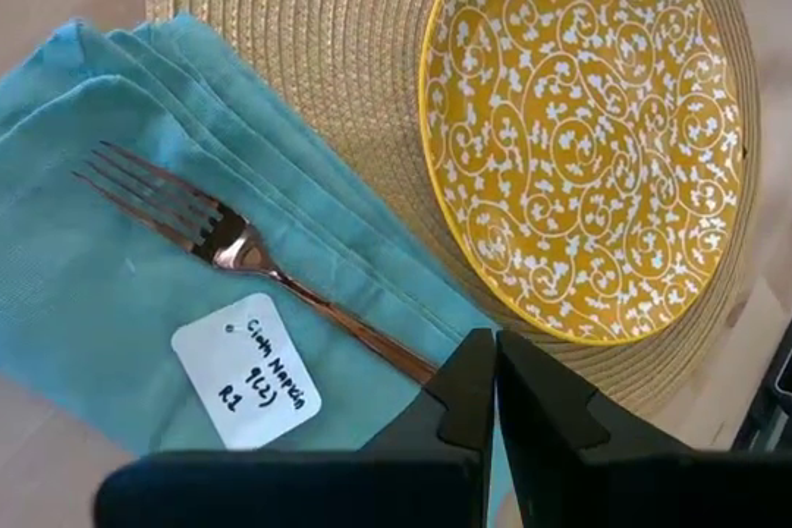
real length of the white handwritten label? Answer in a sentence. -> In the real world, the longest dimension of the white handwritten label is about 2 in.
